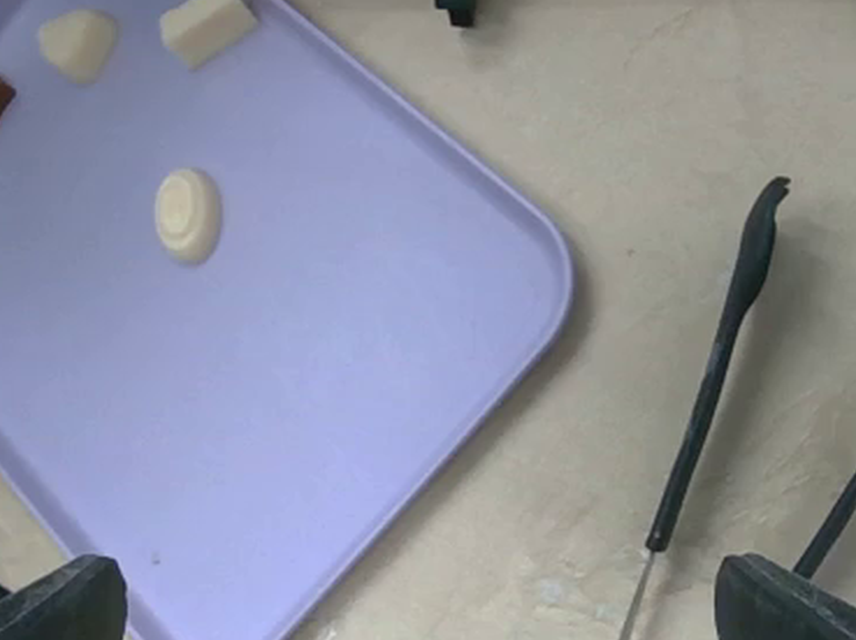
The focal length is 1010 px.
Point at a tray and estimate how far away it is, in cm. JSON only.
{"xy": [223, 406], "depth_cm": 39.9}
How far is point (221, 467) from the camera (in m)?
0.40
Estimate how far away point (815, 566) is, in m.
0.32
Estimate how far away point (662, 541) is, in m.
0.33
